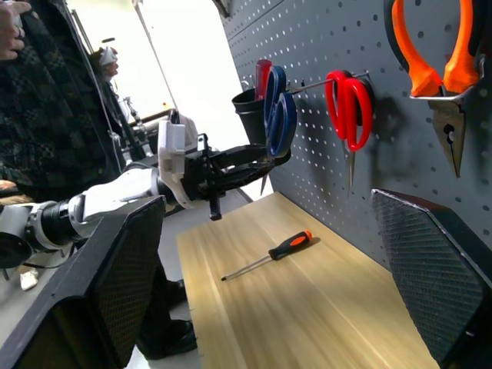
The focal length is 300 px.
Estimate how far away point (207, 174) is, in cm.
34.7
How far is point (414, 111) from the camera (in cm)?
27.6
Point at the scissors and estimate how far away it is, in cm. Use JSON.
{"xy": [349, 94], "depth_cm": 30.4}
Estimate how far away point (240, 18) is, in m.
0.588
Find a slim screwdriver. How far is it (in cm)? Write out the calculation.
Location: (293, 244)
Edges: (225, 280), (311, 234)
Span in the image = √((311 − 225)² + (280 − 234)²) = 98 px
Physical span ≈ 17.4 cm
Distance = focal length × physical span ÷ span in the image = 300 × 17.4 ÷ 98 = 53.3 cm
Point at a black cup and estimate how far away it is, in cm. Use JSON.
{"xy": [248, 109], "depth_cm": 43.5}
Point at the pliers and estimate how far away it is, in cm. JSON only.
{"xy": [462, 76], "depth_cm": 19.1}
